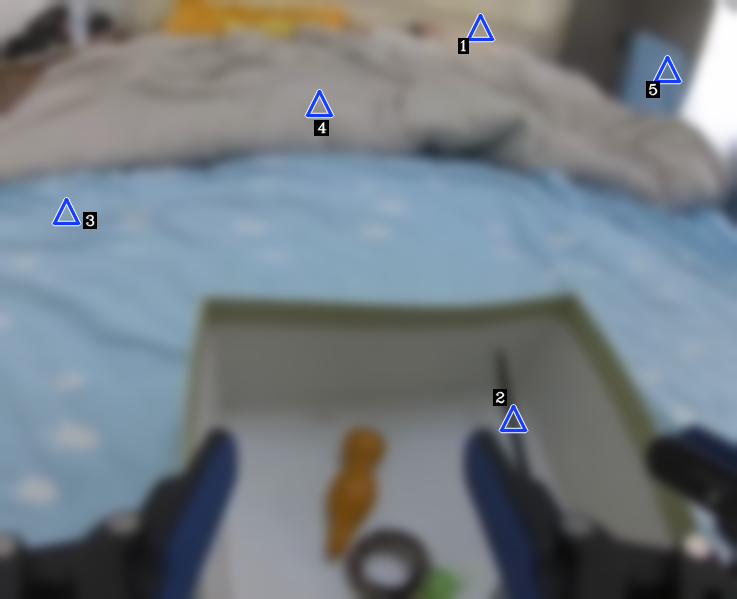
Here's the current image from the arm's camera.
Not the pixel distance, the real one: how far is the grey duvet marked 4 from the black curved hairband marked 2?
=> 52.9cm
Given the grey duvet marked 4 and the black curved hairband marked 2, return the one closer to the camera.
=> the black curved hairband
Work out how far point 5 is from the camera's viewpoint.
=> 124.7cm
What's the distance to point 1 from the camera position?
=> 145.3cm
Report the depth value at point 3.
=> 42.5cm
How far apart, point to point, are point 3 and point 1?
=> 161.8cm
